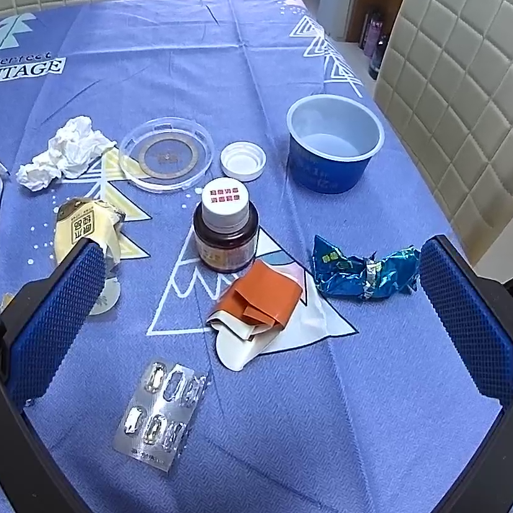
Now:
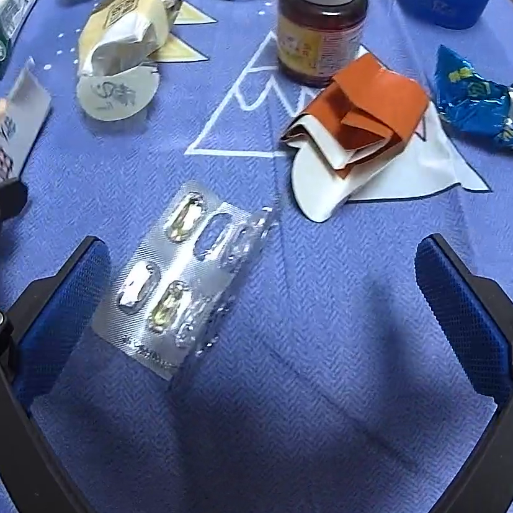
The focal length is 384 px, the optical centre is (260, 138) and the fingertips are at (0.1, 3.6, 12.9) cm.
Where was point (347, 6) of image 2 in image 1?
[243, 229]
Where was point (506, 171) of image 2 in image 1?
[370, 315]
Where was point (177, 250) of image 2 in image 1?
[154, 397]
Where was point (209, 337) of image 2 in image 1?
[183, 446]
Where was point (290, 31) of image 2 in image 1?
[204, 246]
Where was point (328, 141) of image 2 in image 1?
[236, 324]
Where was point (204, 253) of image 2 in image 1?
[170, 397]
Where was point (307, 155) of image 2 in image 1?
[224, 333]
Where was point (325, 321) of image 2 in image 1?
[248, 429]
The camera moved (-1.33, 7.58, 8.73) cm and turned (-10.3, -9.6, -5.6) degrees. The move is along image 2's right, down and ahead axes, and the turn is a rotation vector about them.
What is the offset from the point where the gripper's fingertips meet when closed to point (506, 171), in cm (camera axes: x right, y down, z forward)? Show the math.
Same point in image 1: (370, 315)
Lens distortion: too large to triangulate
Depth ≈ 16.7 cm
Right of the camera ≈ 12.6 cm
Down from the camera ≈ 1.7 cm
Offset = (right, down, depth) - fingertips = (12.6, 1.7, 16.7) - (0.1, 3.6, 12.9) = (12.5, -1.9, 3.8) cm
Would the fingertips close on that exact spot? no
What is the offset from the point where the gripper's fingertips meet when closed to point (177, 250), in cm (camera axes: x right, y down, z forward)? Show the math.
Same point in image 1: (154, 397)
Lens distortion: too large to triangulate
Depth ≈ 14.1 cm
Right of the camera ≈ -3.2 cm
Down from the camera ≈ 4.3 cm
Offset = (right, down, depth) - fingertips = (-3.2, 4.3, 14.1) - (0.1, 3.6, 12.9) = (-3.3, 0.7, 1.2) cm
Would the fingertips close on that exact spot? maybe
